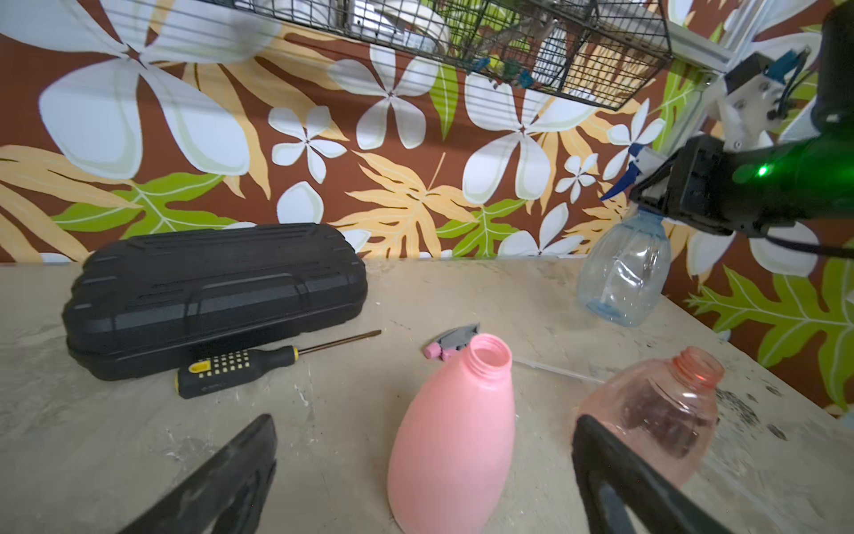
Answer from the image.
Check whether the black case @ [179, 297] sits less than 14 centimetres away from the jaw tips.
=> no
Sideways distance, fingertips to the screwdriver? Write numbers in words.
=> left: seventeen centimetres
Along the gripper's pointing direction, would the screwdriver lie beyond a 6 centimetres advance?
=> yes
